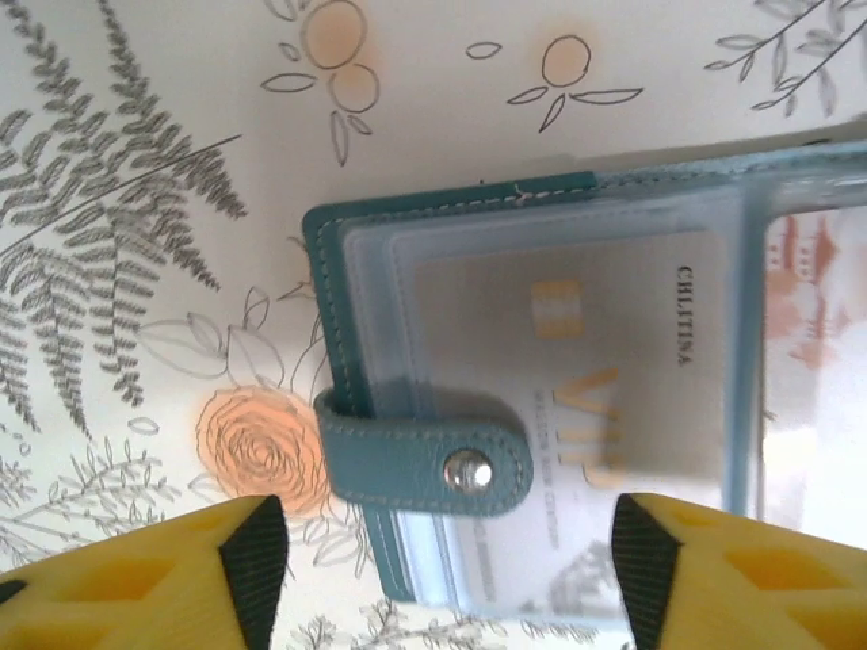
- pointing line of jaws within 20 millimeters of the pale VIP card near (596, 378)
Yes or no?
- no
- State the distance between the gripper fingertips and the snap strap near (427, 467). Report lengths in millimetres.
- ~14 millimeters
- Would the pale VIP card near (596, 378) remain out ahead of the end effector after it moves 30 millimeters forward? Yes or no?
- no
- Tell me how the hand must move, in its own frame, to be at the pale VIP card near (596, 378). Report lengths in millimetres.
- right: 28 millimeters, up: 20 millimeters, forward: 15 millimeters
